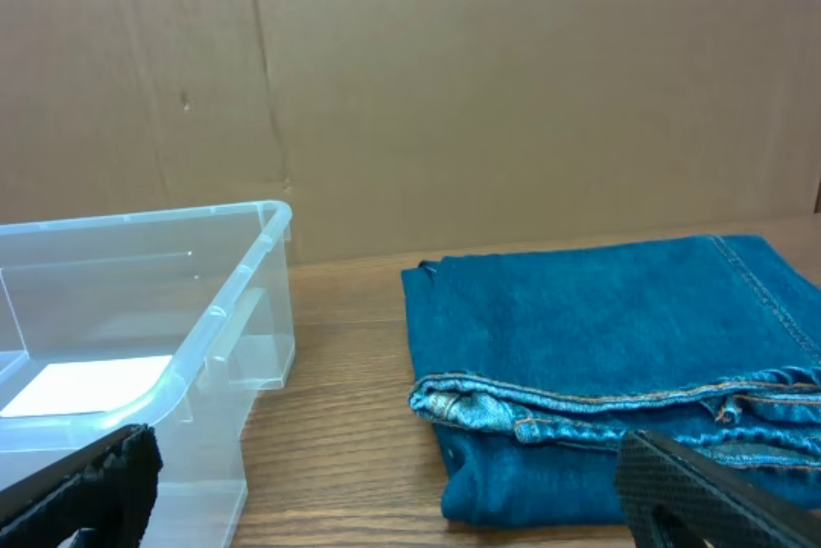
How far does the hand need to go straight ahead to be even with the jeans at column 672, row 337?
Around 0.214 metres
Find the left/right offset of the jeans relative to the tips of the gripper.
0.193 metres to the right
